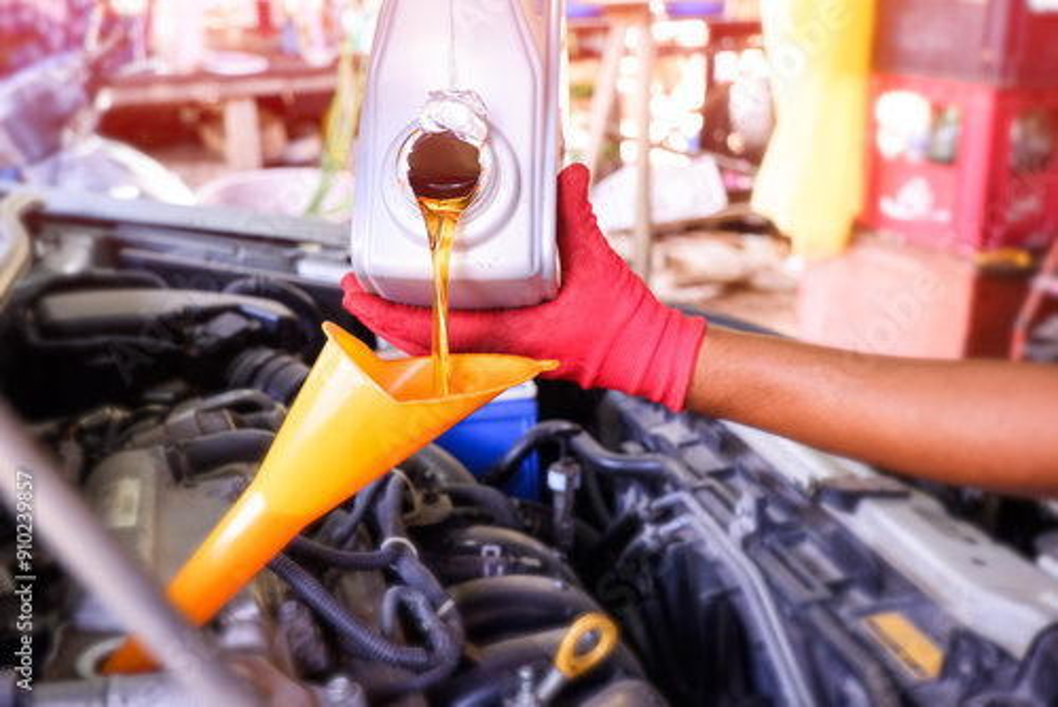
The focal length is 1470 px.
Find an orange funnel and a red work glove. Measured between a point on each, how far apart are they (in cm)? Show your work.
Orange funnel: at (329, 458), depth ≈ 74.4 cm
Red work glove: at (572, 322), depth ≈ 81.2 cm
Gap across the image ≈ 14.3 cm
Depth gap = 81.2 − 74.4 = 6.8 cm
Total distance = √(gap across the image² + depth gap²) = √(14.3² + 6.8²) = 15.8 cm
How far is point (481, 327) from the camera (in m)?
0.797
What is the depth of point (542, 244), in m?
0.767
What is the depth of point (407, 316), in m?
0.799
